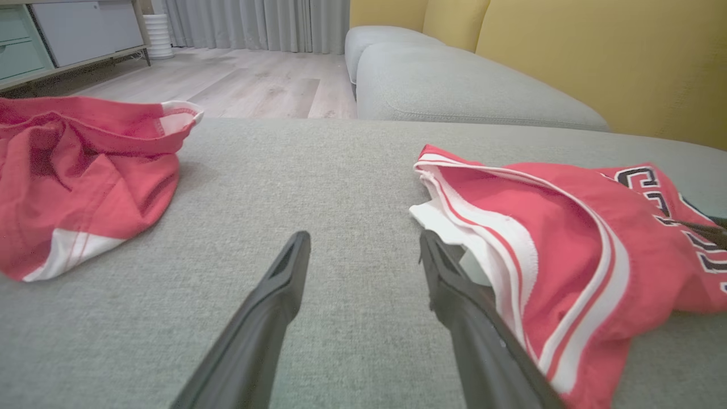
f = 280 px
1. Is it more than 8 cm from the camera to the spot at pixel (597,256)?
yes
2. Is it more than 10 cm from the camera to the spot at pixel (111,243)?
yes
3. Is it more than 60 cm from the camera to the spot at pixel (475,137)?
no
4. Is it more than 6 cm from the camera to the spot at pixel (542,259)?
yes
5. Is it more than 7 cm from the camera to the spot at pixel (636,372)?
yes
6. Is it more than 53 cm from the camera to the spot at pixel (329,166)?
no
